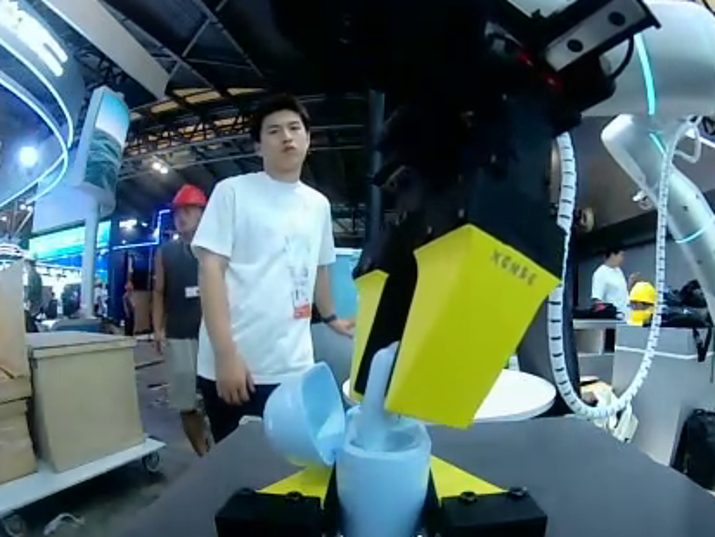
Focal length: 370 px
Operator: In this photo, does pixel x=350, y=122 lie less than 12 m from the point the shot was taken from? Return JSON.
Robot: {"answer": true}
Operator: In this photo, does the pale blue case seen at x=385, y=504 lie less than 0.03 m from the point the shot was taken from? Return JSON.
Robot: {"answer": false}
Operator: In this photo, does pixel x=348, y=144 lie less than 11 m from the point the shot was taken from? Return JSON.
Robot: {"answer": true}
Operator: In this photo, does pixel x=125, y=343 lie less than 2 m from the point the shot was taken from? Return JSON.
Robot: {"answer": true}
Operator: In this photo, does pixel x=220, y=472 lie less than 0.3 m from the point the shot was taken from? Return JSON.
Robot: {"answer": false}
